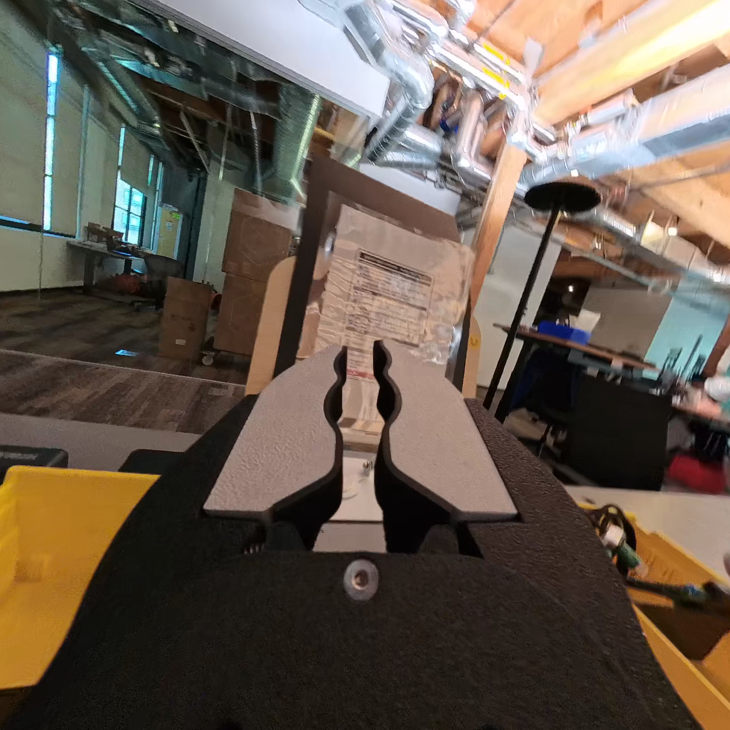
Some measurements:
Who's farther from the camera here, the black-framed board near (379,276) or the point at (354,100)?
The point at (354,100) is the more distant one.
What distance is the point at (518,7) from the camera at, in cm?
About 235.9 centimetres from the camera.
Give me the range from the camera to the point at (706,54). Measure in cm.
216.0 centimetres from the camera.
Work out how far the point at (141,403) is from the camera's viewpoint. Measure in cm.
The camera is 199.7 centimetres from the point at (141,403).
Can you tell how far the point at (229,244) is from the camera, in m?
Maybe 2.695 metres.
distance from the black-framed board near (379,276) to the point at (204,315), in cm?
The distance is about 300.3 centimetres.
